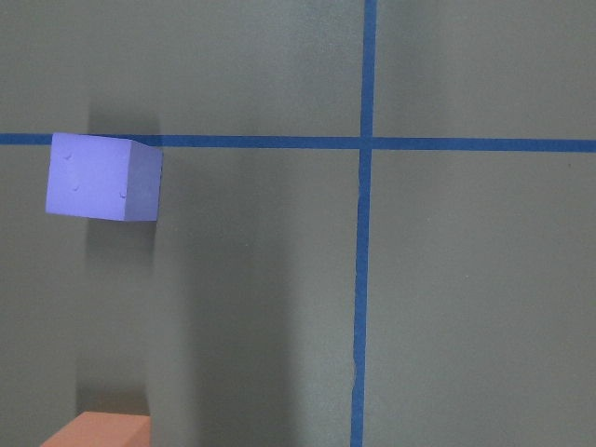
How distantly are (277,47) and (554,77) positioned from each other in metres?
0.23

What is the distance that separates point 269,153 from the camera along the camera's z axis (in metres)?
0.36

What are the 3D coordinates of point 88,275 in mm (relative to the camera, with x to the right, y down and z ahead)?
(-184, 47, 377)

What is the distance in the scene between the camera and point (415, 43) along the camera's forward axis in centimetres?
35.6

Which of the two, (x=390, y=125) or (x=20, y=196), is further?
(x=20, y=196)

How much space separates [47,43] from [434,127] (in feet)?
1.13

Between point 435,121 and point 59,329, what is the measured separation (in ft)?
1.22

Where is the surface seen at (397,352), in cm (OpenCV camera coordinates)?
(8.2, 10.9, 35.8)

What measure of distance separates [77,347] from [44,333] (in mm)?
33

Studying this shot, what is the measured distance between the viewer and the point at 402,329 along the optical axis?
35.8 centimetres

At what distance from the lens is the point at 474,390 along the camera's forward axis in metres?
0.35

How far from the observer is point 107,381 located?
37.6cm

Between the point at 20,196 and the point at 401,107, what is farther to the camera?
the point at 20,196

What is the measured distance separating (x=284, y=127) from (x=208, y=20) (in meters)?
0.11

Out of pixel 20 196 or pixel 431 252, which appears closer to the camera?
pixel 431 252

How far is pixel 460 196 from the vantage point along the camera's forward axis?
1.161 ft

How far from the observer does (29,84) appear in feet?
1.25

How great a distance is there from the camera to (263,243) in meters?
0.37

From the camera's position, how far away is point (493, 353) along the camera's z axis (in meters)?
0.35

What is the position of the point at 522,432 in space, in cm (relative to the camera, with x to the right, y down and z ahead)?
(18.4, 17.3, 35.1)

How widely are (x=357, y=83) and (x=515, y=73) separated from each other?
0.422 feet
